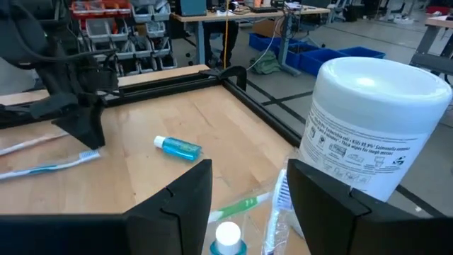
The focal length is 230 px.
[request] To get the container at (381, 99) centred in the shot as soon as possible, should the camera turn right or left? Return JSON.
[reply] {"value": "right"}
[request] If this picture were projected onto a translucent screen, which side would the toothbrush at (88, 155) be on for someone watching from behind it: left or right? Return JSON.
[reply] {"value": "right"}
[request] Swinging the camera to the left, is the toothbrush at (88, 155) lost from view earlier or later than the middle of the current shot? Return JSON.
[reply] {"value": "later"}
